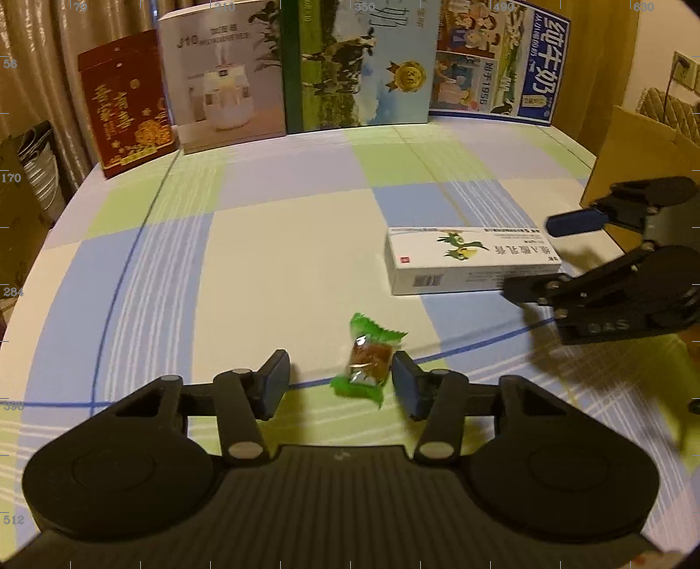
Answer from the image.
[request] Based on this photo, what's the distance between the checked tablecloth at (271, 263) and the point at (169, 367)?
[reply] About 4.0 in
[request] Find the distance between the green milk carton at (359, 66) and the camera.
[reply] About 13.4 in
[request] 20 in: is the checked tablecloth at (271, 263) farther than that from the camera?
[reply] No
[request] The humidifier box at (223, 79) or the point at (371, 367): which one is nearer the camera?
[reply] The point at (371, 367)
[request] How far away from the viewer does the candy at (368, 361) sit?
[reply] About 6.4 in
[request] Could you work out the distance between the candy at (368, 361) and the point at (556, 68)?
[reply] About 23.4 in
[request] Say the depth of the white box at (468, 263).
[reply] About 7.6 in
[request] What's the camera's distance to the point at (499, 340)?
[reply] About 7.3 in
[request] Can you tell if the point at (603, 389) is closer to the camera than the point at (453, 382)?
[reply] No
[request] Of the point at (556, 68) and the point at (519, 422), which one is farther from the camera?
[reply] The point at (556, 68)
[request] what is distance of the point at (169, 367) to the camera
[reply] About 6.7 in
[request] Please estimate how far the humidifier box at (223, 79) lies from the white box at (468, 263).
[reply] About 12.8 in
